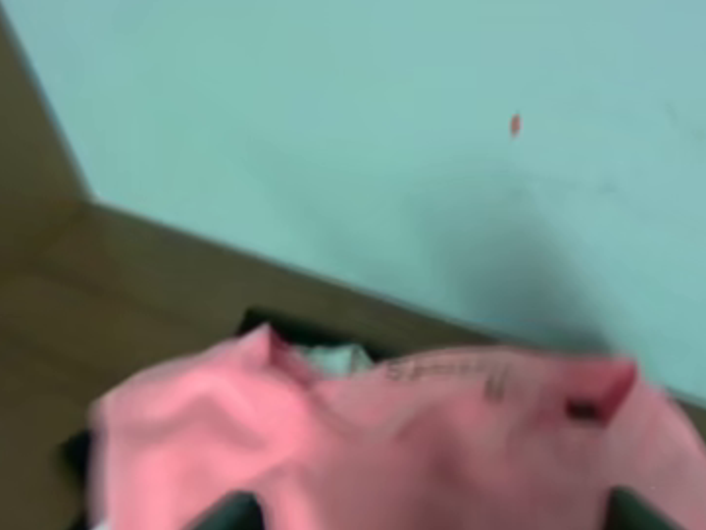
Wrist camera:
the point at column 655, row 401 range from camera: 12 in
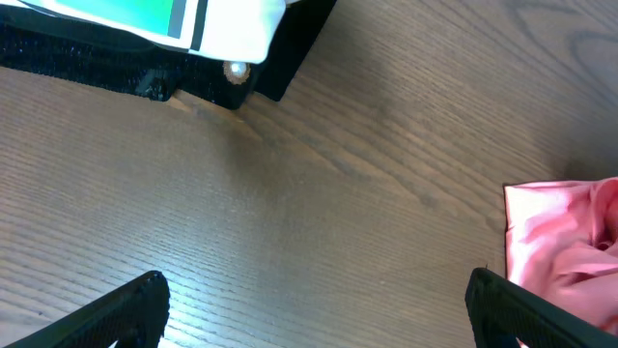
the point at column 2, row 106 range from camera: 9 in
